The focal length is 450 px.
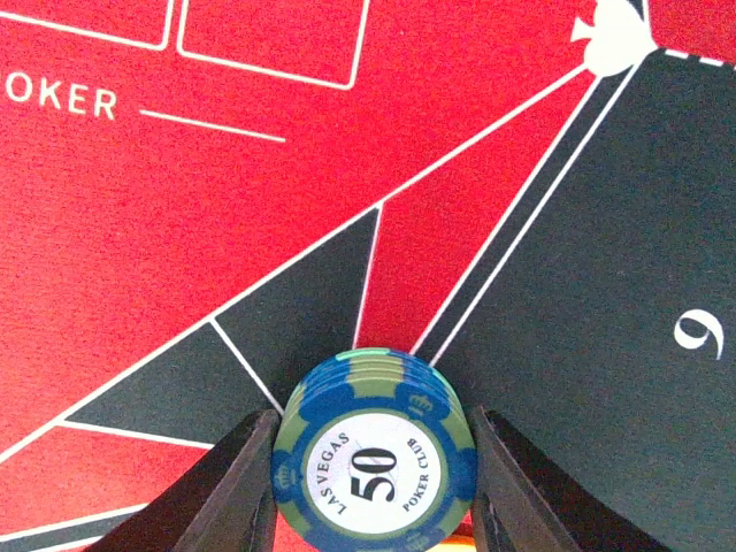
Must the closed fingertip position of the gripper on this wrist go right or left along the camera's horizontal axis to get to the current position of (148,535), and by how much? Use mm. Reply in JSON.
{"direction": "left", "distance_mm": 27}

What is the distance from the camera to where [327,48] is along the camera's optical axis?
8.9 centimetres

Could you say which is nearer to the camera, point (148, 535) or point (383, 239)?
point (148, 535)

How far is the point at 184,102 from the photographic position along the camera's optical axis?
89 mm

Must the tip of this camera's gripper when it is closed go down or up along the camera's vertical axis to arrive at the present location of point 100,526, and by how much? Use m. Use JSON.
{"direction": "down", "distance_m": 0.021}

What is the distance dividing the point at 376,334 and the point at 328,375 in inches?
0.61

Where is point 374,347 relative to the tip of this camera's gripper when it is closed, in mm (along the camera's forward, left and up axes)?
(1, 0, 19)

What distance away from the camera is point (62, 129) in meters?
0.09

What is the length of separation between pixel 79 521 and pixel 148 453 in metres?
0.02

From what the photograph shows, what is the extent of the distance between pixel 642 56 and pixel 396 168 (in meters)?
0.06

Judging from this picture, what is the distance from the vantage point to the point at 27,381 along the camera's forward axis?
0.09m

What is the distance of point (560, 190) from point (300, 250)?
0.186 feet

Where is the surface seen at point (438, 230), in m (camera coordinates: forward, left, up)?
(0.095, -0.015, 0.010)

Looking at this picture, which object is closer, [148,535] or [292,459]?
[148,535]

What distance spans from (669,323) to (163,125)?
11.7 centimetres

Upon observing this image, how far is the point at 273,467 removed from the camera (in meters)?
0.08

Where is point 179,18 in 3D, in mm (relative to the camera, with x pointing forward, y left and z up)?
(87, 36, 50)

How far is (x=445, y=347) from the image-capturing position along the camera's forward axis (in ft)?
0.32

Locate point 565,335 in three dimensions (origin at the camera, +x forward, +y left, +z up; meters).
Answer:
(0.099, -0.044, -0.013)

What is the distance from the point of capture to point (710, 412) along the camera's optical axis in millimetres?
103

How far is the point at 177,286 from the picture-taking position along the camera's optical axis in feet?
0.30

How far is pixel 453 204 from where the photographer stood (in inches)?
3.71

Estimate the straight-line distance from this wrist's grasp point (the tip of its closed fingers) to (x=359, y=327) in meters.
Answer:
0.02

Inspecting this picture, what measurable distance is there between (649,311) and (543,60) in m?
0.06
